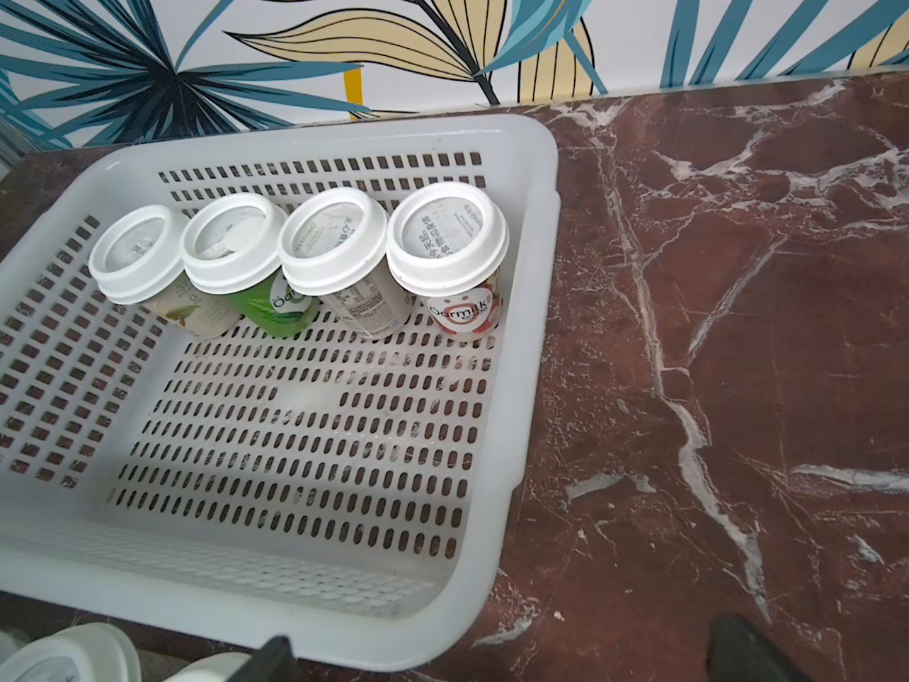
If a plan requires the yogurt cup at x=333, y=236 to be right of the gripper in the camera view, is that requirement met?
no

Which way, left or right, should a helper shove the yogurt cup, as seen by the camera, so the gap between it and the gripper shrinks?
right

